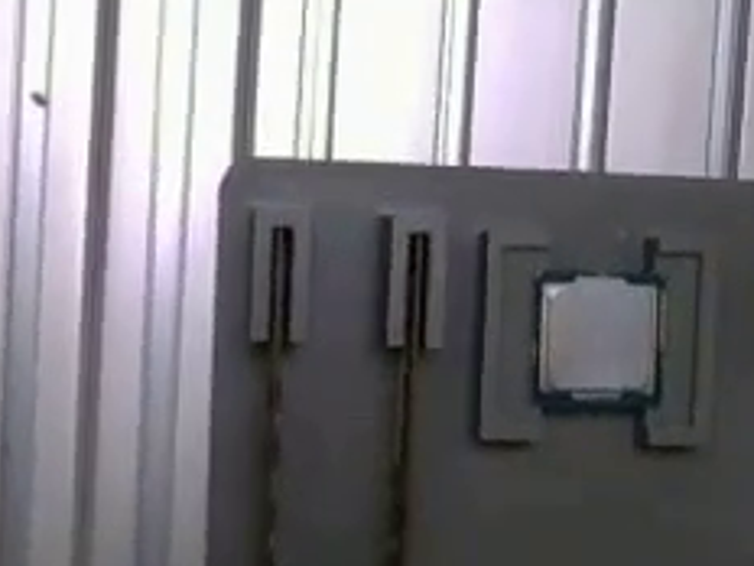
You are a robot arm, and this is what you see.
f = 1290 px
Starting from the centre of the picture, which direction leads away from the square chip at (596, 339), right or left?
left
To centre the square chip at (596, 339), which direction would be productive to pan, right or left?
right
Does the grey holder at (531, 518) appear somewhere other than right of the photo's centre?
no
